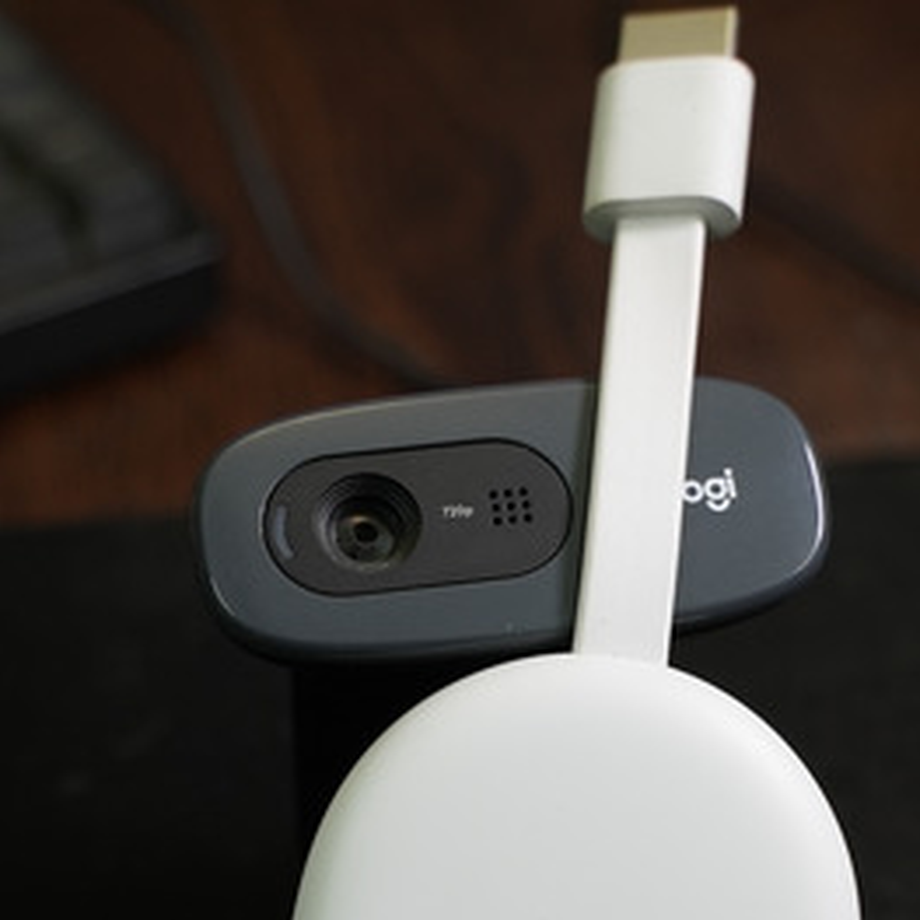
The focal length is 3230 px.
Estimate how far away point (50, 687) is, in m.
0.434
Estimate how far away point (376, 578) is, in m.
0.353
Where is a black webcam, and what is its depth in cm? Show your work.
Position in the image: (473, 540)
Endpoints: (208, 589), (816, 470)
Span in the image = sqrt((816 - 208)**2 + (589 - 470)**2) = 620 px
Physical span ~ 6.8 cm
Depth = focal length * physical span / span in the image = 3230 * 6.8 / 620 = 35.4 cm
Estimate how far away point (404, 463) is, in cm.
35.6
